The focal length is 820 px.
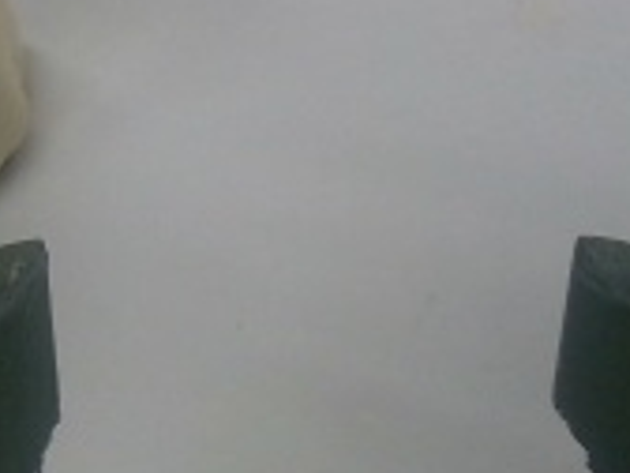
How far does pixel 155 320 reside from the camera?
18.8 centimetres

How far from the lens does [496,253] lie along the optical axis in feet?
0.61

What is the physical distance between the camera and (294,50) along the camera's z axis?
240 mm

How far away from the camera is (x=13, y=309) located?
84mm

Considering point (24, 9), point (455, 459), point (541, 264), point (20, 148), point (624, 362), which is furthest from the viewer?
point (24, 9)

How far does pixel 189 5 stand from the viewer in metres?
0.26

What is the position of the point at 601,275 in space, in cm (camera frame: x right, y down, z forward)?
(3.2, 0.5, 9.4)

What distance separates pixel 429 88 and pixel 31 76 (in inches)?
4.91

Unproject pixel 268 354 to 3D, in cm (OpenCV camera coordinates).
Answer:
(-1.0, 2.6, 17.8)

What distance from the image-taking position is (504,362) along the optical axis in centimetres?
16.8

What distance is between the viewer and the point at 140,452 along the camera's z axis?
168 millimetres

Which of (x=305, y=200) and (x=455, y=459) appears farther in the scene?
(x=305, y=200)

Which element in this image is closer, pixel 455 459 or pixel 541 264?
pixel 455 459

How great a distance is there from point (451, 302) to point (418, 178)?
37 mm

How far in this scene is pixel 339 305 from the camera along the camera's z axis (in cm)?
18.3

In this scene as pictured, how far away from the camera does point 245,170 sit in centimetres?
21.3

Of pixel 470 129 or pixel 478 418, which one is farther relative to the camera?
pixel 470 129

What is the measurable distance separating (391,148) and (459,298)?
0.05 m

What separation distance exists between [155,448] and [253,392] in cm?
2.4

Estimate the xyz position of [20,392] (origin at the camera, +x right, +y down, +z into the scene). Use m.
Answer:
(-0.032, 0.017, 0.085)

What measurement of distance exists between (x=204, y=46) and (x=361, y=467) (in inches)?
5.61

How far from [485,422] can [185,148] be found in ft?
0.36

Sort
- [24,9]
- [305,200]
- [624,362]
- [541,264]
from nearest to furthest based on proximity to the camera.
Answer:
[624,362]
[541,264]
[305,200]
[24,9]
